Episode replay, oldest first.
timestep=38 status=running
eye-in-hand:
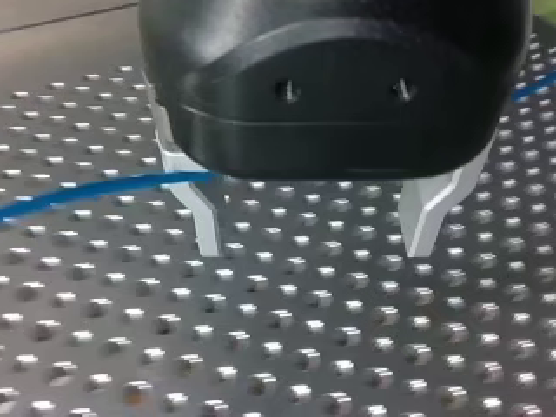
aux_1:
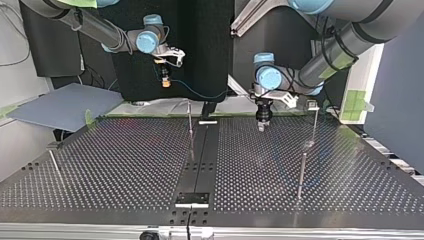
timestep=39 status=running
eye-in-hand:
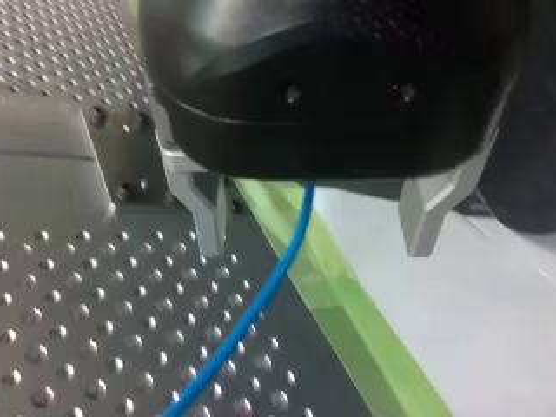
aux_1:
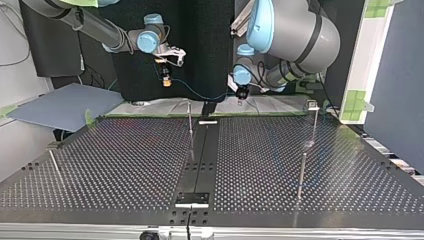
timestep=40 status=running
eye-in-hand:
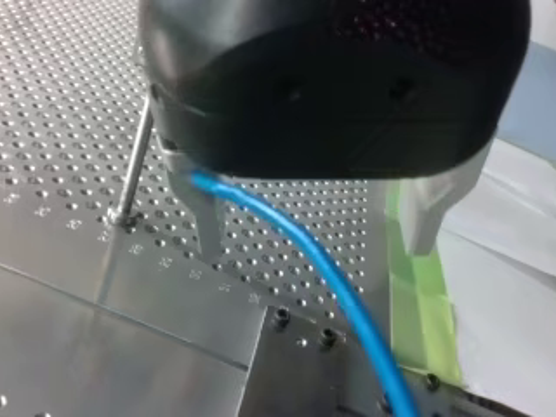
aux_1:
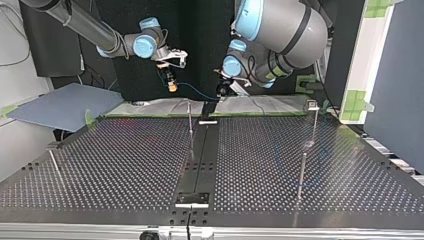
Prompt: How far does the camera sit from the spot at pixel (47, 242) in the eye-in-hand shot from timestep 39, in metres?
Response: 0.264 metres.

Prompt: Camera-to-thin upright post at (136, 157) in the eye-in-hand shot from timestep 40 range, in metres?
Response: 0.321 metres.

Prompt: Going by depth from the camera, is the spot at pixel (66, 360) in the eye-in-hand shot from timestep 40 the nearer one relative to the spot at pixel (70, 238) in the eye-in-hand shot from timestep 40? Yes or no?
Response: Yes.

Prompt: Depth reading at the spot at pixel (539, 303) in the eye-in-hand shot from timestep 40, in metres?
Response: 0.480 metres.

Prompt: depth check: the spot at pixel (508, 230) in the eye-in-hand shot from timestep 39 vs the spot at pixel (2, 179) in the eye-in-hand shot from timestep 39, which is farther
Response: The spot at pixel (508, 230) in the eye-in-hand shot from timestep 39.

